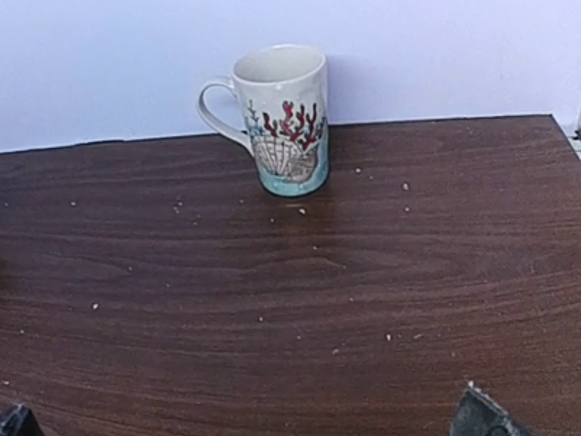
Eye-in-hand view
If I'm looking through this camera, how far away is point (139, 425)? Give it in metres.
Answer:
0.34 metres
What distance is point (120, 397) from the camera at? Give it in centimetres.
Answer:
36 centimetres
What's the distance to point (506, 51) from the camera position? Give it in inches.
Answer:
21 inches
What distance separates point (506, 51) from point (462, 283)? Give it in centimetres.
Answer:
30 centimetres
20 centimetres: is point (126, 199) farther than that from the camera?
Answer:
yes
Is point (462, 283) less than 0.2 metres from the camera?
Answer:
no
